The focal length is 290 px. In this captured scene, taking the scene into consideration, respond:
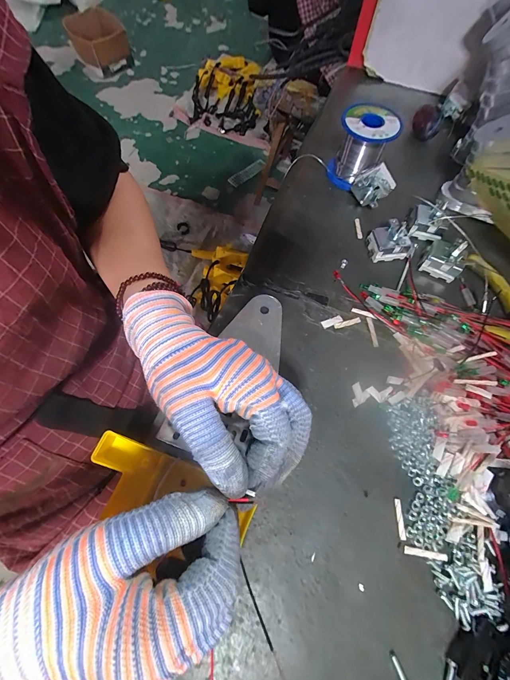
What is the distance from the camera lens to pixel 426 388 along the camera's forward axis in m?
0.263

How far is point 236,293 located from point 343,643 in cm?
28.9

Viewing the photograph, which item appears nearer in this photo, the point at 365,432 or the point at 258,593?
the point at 258,593

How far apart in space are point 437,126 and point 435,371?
342 millimetres

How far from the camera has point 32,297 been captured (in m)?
0.194

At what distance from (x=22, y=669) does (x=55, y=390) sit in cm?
19.2

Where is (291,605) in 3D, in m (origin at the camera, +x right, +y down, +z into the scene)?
(0.026, 0.190, 0.208)

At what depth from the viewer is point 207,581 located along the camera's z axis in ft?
0.441

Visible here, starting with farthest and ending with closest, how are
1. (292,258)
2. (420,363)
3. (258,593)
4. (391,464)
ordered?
(292,258), (420,363), (391,464), (258,593)

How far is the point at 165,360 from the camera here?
17.1cm

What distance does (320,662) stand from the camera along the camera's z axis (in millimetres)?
196

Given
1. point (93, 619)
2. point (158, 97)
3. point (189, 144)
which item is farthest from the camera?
point (158, 97)

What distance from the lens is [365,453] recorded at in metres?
0.247

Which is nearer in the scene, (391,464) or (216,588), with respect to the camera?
(216,588)

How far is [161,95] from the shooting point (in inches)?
67.60

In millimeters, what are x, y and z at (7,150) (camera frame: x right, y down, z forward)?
(-142, -109, 166)

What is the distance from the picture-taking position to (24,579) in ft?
0.442

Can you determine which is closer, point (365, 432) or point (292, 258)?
point (365, 432)

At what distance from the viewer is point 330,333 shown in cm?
28.5

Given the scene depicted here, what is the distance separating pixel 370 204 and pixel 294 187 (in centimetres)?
9.6

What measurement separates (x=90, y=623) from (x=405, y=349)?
0.950 ft

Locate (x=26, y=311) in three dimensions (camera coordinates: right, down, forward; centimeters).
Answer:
(-15.2, -1.9, 19.2)

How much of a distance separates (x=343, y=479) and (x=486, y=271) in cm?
25.8
